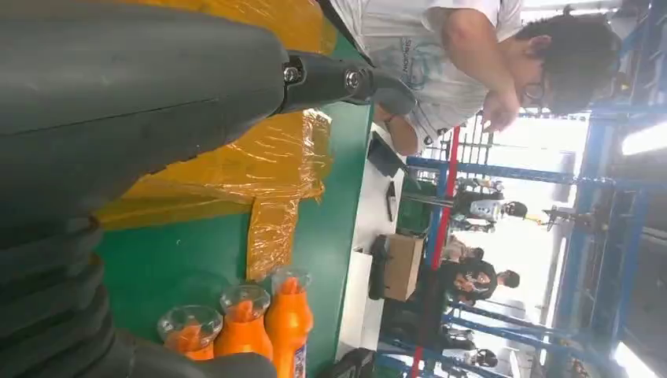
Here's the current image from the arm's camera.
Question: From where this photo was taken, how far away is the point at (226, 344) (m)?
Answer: 0.382 meters.

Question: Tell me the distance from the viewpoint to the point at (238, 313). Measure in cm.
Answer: 39.1 centimeters.

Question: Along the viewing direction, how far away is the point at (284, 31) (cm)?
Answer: 46.0 centimeters.

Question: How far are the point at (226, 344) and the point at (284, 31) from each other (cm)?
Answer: 40.6 centimeters.

